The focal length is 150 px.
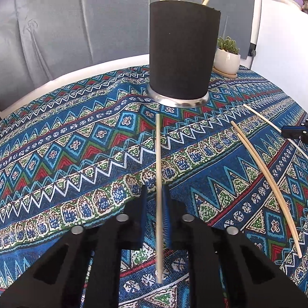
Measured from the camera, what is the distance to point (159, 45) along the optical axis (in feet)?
0.53

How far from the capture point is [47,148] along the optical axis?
0.17 m

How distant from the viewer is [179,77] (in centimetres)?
18.8

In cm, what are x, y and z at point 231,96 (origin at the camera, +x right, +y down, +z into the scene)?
(15.8, -11.8, 25.3)

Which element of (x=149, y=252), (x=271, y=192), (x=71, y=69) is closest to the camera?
(x=149, y=252)

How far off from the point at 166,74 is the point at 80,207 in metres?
0.20

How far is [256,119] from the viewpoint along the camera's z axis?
0.21 m

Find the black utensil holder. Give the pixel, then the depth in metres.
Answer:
(183, 54), 0.160 metres

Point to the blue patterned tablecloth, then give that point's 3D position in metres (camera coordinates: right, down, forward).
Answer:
(59, 165), at (-0.113, 0.014, 0.148)

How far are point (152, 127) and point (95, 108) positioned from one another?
0.358 feet

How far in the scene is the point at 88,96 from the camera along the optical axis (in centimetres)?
25.0

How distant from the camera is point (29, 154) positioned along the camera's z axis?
0.521 feet

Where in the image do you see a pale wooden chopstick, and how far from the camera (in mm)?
(158,154), 155 mm

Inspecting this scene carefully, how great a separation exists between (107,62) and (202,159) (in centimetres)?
43.0

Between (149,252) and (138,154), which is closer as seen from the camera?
(149,252)

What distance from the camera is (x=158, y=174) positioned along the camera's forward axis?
140mm

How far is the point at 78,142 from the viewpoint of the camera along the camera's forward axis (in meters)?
0.17

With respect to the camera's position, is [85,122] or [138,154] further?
[85,122]

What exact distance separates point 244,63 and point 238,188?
84.6 cm

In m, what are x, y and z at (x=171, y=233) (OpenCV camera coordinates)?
(0.009, 0.042, 0.069)
